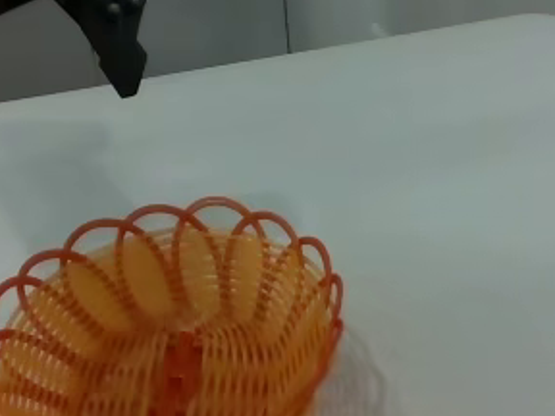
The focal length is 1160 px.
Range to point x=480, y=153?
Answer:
~67.7 centimetres
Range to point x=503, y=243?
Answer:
~58.8 centimetres
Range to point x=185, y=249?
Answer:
~51.5 centimetres
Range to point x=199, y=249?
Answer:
~51.4 centimetres
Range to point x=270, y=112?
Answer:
~74.6 centimetres
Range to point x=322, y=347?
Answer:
~45.0 centimetres
